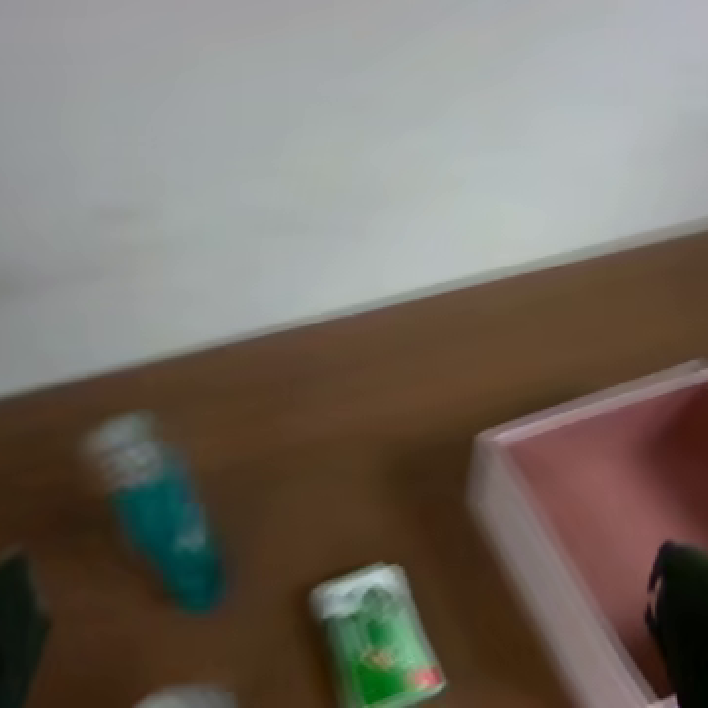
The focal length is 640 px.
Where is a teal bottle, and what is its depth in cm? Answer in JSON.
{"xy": [158, 504], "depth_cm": 38.8}
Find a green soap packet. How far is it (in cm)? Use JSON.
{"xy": [388, 671], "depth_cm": 40.9}
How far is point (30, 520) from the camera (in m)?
0.541
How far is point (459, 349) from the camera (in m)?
0.643
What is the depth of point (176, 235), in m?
0.582
